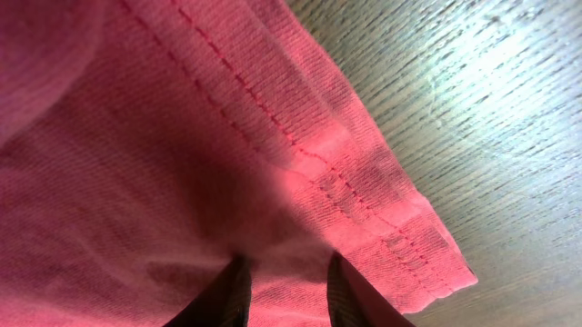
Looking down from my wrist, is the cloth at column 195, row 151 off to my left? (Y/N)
Y
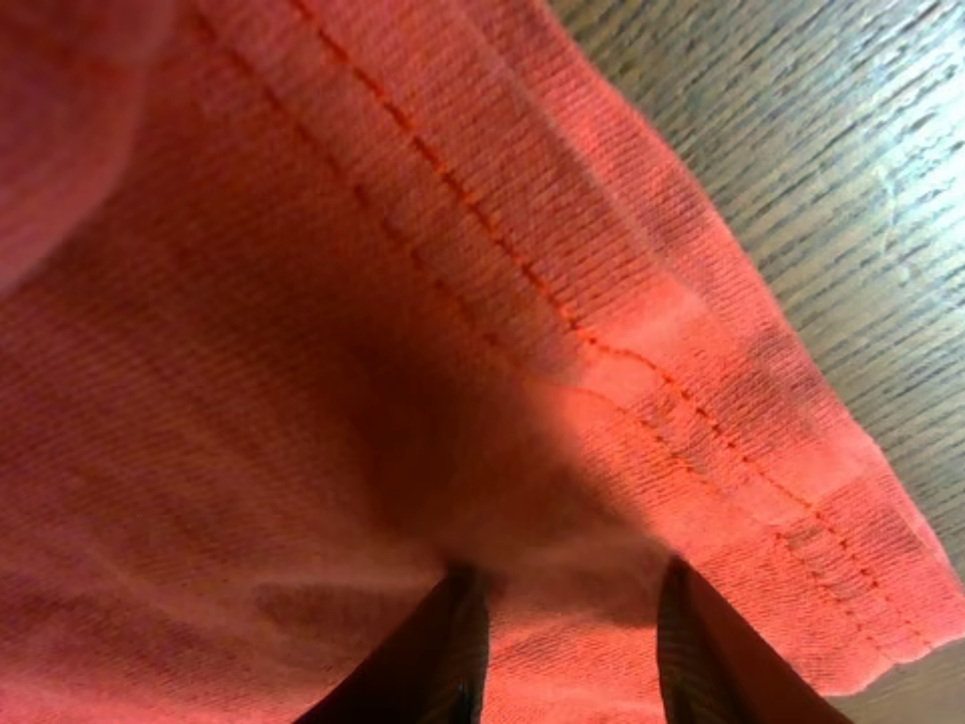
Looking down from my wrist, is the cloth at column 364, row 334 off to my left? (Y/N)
Y
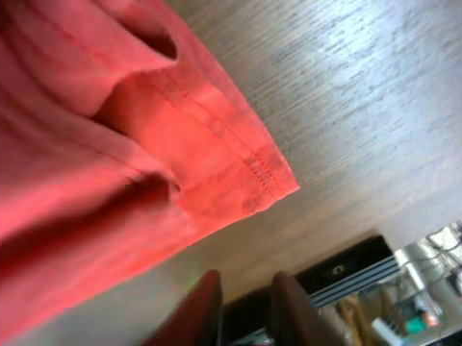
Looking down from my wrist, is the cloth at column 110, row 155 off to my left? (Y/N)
Y
